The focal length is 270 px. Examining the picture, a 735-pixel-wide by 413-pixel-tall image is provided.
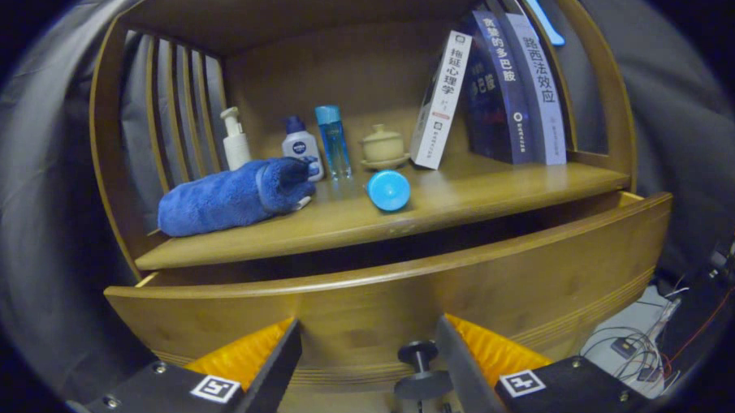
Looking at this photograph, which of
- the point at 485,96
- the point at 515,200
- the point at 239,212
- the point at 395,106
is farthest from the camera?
the point at 395,106

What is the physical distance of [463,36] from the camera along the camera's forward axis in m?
0.300

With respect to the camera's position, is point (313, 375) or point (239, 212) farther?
point (239, 212)

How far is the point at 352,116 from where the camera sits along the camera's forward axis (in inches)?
19.85

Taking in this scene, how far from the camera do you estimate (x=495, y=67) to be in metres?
0.278

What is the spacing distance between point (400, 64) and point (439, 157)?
0.288 m

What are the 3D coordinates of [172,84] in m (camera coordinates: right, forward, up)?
(-0.292, 0.276, 0.217)

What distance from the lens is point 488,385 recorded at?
6.5 cm

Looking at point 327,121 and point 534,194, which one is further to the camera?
point 327,121

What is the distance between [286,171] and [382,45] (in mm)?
414

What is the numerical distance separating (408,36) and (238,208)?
1.711 feet

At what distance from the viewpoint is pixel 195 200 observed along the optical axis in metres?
0.235

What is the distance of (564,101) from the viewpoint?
0.252 metres

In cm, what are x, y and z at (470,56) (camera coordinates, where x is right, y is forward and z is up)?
(16.1, 33.4, 27.6)

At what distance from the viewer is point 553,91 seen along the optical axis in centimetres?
24.7

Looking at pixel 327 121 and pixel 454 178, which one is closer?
pixel 454 178

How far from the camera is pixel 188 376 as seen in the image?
0.058 metres

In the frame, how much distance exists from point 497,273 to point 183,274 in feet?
0.852

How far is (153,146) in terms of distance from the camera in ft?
0.836

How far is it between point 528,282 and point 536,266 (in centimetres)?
1.3

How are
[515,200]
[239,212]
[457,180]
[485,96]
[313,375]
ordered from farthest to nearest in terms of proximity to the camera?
[485,96] > [457,180] > [239,212] > [515,200] > [313,375]

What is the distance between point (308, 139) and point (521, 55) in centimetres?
37.4

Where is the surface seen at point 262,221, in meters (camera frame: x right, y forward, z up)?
(-0.106, 0.255, -0.017)
